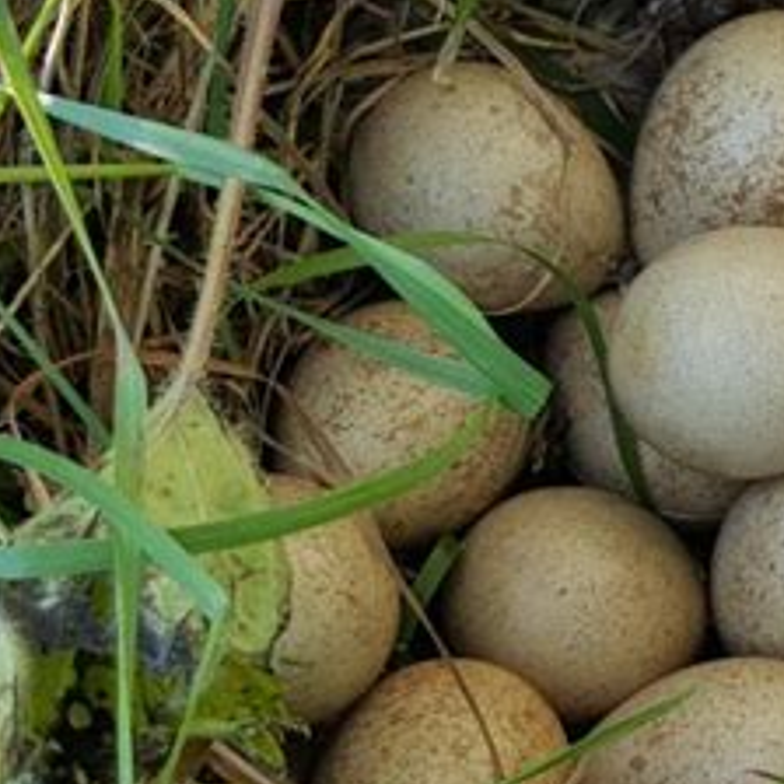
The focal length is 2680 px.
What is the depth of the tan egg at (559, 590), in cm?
39.4
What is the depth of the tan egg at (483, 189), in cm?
40.6
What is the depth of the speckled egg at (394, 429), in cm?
39.3
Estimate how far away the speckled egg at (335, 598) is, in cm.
36.6
